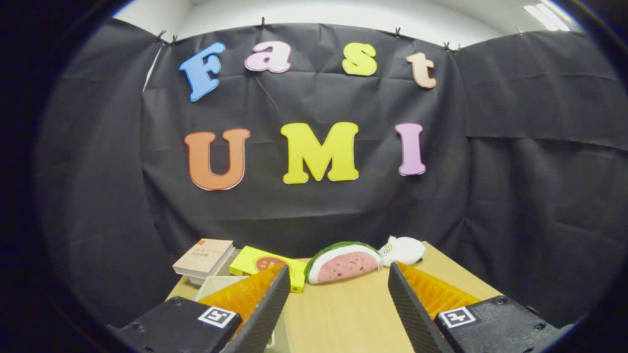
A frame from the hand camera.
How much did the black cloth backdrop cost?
The photo can't show what it cost.
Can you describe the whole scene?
A gripper with two orange-lined jaws points toward a pale wooden table holding several objects, including a stack of books and a slice-shaped watermelon item. Behind it hangs a black cloth backdrop decorated with large colorful letters.
Estimate the distance that separates the pale wooden bench at 342,331 and pixel 292,327. Roughly is fine. Don't use digits.
thirteen centimetres
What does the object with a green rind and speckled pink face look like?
A slice of watermelon
